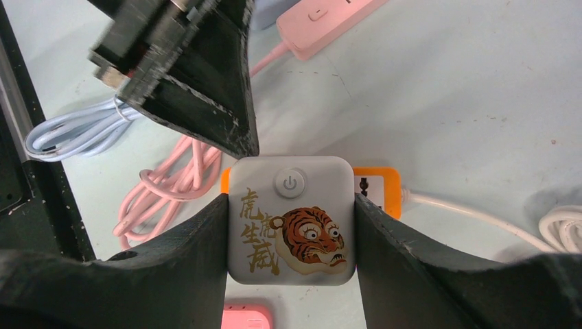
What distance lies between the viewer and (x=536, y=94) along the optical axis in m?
0.279

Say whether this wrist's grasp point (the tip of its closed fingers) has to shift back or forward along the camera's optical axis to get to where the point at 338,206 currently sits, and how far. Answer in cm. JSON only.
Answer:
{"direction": "back", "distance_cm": 2.4}

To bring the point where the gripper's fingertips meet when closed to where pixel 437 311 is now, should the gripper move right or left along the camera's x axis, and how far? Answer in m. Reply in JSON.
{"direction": "right", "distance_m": 0.030}

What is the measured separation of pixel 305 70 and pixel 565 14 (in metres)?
0.257

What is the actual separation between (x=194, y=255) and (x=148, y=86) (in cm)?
9.1

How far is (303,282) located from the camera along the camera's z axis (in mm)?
123

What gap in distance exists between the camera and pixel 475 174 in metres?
0.276

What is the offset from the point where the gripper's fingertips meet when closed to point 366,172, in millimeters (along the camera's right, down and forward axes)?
(64, -11, 107)

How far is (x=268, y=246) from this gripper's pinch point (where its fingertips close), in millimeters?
32

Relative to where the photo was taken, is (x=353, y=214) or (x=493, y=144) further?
(x=493, y=144)

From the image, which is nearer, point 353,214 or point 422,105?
point 353,214

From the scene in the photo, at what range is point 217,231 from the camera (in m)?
0.106

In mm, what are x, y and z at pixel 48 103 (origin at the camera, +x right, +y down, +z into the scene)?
(-279, -71, 332)

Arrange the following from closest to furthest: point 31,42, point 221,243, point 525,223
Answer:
1. point 221,243
2. point 525,223
3. point 31,42

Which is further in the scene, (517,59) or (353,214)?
(517,59)

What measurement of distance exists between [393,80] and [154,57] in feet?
0.769

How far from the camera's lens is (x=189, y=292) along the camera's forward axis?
0.079 meters

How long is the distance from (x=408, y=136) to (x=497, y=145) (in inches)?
3.29

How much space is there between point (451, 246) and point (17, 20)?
54.2cm

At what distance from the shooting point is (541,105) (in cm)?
27.8

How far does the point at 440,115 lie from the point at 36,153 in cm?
39.1

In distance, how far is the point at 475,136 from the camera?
28.0 centimetres

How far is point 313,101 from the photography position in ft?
0.986

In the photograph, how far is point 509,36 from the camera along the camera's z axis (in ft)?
0.946

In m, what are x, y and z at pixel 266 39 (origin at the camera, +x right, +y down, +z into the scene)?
(-0.028, -0.135, 0.313)

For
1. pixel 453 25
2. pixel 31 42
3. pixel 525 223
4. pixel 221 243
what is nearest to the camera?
pixel 221 243

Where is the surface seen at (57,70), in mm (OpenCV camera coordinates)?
(-272, -109, 336)
